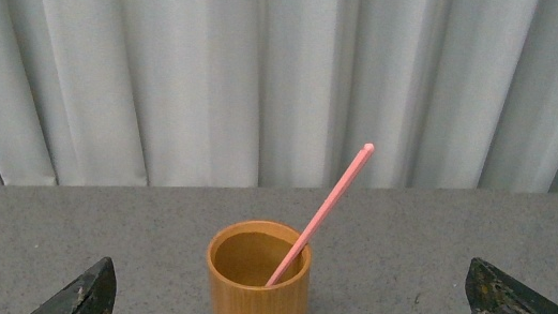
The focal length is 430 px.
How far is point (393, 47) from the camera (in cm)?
58.5
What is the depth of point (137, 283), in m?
0.478
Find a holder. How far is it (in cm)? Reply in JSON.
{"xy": [260, 307], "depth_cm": 31.2}
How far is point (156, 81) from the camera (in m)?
0.594
